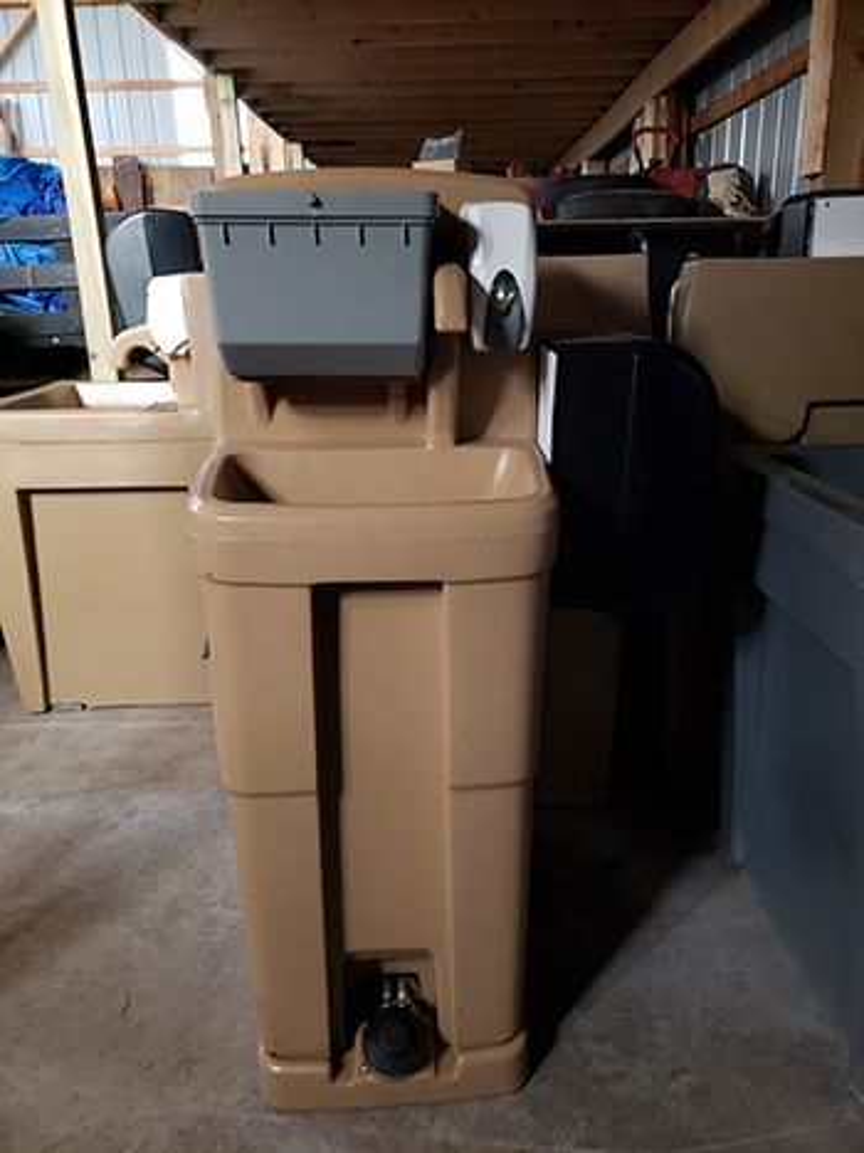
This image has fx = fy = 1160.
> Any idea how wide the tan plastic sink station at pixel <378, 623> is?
0.50 m.
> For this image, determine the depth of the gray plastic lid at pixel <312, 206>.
1.66 m.
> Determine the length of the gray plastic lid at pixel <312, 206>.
0.35 m.
